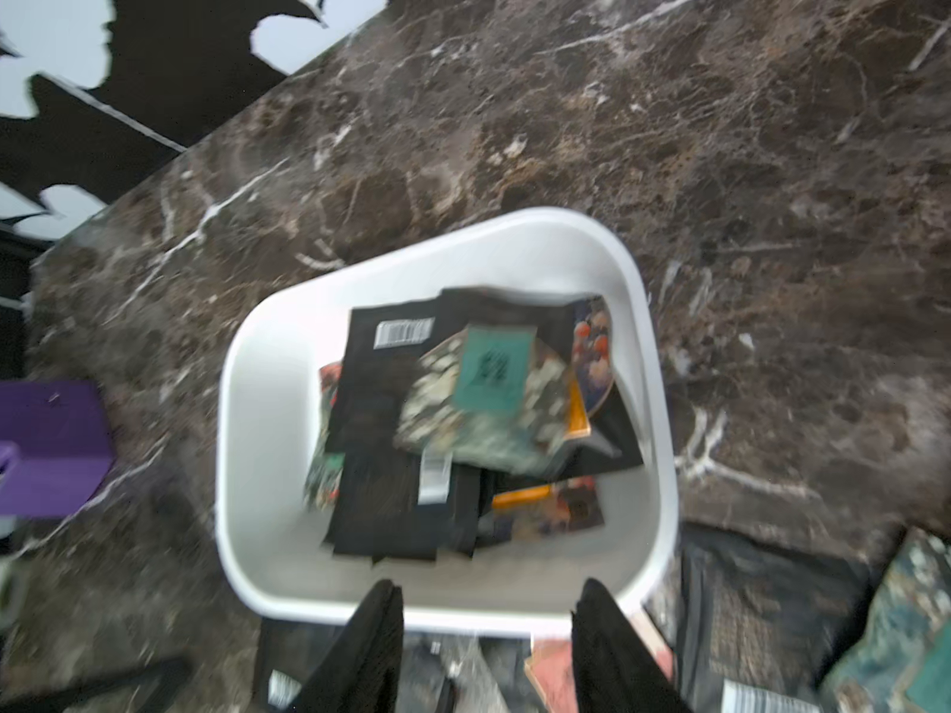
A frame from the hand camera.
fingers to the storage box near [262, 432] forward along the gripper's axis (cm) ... 14.8
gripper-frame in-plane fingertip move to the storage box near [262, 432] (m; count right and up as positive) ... (-0.142, -0.062)
